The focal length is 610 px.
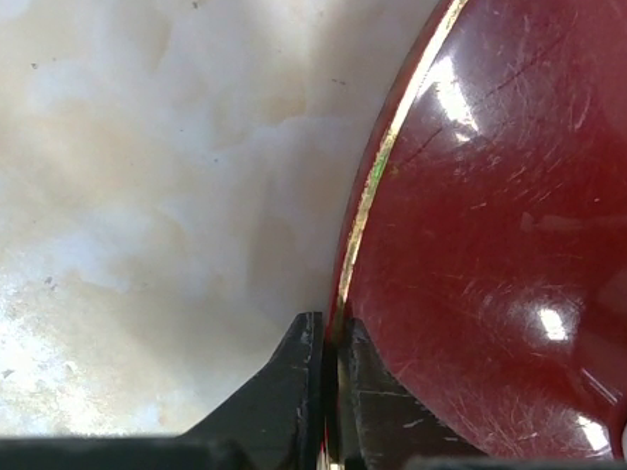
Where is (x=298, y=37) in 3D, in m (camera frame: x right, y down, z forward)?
(-0.003, -0.041, 0.127)

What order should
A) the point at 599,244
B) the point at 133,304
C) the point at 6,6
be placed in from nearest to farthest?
the point at 6,6 < the point at 133,304 < the point at 599,244

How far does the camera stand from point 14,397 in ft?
0.446

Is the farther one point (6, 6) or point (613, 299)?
point (613, 299)

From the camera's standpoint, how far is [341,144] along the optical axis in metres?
0.137

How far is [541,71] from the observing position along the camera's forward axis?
137mm

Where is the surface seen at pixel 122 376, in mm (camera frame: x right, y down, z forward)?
(-44, 33, 141)

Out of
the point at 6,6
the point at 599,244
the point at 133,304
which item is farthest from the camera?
the point at 599,244

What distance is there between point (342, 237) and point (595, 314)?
7.7cm

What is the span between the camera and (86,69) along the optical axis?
11.8 cm

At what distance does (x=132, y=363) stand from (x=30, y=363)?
2.2 cm

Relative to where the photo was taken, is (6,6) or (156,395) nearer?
(6,6)

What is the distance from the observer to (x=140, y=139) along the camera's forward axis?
0.125 metres

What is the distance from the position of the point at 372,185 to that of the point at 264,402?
0.188 ft

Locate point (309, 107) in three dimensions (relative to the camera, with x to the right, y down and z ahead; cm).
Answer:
(-0.1, -2.7, 13.2)

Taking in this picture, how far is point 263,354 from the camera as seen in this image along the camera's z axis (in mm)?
150

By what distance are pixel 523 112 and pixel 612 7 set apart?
3.0 centimetres

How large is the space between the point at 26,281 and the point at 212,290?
3.9 cm

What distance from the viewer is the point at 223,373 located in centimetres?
14.8

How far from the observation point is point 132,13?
0.117m

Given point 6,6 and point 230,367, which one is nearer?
point 6,6

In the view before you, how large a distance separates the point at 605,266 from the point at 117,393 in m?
0.127

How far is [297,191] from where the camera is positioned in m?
0.138
